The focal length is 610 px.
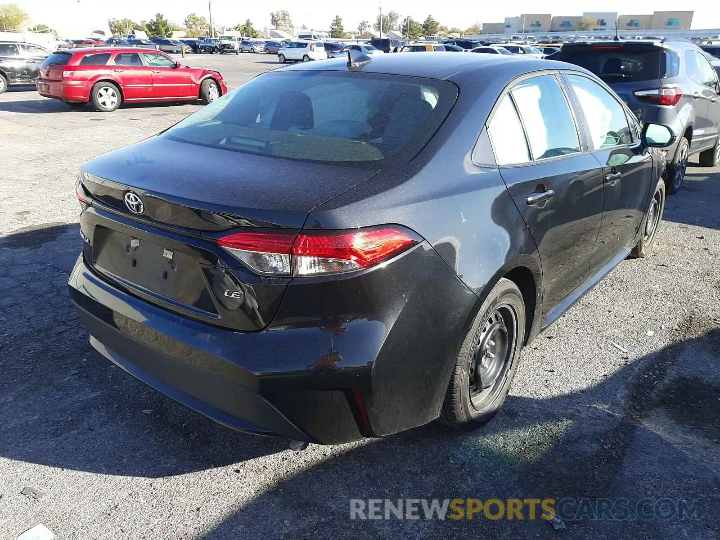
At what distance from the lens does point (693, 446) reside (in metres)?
2.93

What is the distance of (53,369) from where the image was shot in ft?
11.3

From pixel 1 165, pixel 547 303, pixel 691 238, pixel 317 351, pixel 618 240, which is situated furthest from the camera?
pixel 1 165

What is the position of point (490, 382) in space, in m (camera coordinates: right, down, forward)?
(0.65, 0.56, 3.05)

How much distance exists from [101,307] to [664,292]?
4.16m

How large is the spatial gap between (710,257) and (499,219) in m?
3.96

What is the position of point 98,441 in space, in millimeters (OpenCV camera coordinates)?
(-1220, 800, 2857)

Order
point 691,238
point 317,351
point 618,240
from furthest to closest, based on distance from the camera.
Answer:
point 691,238, point 618,240, point 317,351

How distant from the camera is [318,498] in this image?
255 centimetres

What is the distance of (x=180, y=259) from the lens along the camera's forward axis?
2289 mm

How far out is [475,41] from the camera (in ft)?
154

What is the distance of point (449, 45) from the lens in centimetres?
3641

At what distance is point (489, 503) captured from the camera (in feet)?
8.34

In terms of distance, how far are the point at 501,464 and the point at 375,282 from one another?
46.9 inches

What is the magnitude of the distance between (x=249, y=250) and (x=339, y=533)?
3.79 ft

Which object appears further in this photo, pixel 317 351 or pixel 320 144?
pixel 320 144

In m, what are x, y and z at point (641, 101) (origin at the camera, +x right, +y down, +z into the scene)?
(3.34, -2.00, 7.26)

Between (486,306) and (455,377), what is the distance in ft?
1.12

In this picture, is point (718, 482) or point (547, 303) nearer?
point (718, 482)

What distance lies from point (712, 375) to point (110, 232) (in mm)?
3379

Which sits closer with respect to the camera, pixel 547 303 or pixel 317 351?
pixel 317 351

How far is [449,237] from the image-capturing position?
2426 mm

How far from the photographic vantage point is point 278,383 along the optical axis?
2.15 metres
